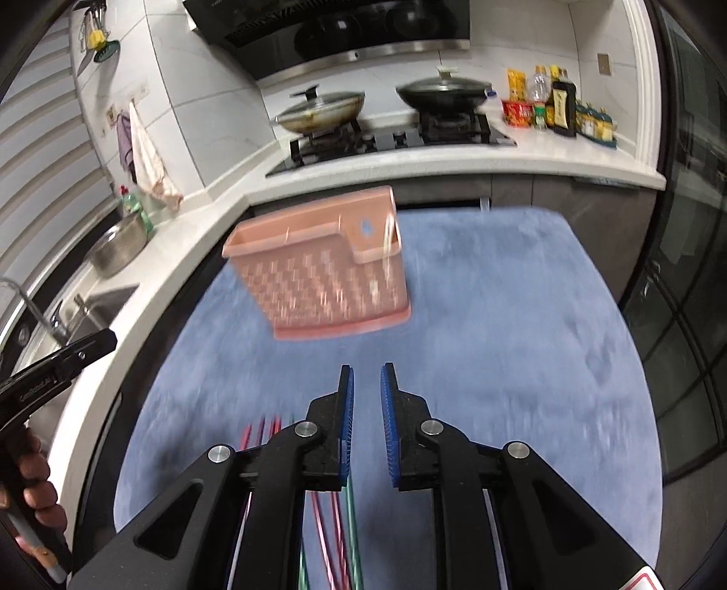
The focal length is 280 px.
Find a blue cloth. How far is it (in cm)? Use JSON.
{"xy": [516, 345], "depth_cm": 28.2}
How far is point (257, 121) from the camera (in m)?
0.959
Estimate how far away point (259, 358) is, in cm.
35.2
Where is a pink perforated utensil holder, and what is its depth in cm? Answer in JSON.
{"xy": [321, 267], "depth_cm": 28.0}
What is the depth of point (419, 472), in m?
0.061
